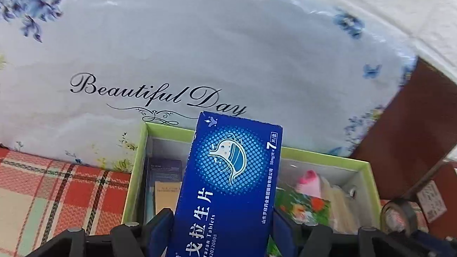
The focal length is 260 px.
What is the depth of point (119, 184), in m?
0.307
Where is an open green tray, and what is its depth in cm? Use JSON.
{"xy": [371, 182], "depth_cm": 28.7}
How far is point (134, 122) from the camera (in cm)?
26.3
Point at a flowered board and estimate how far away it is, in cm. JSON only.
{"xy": [172, 45], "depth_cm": 19.5}
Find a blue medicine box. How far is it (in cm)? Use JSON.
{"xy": [225, 199], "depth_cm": 14.1}
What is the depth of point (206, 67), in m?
0.212
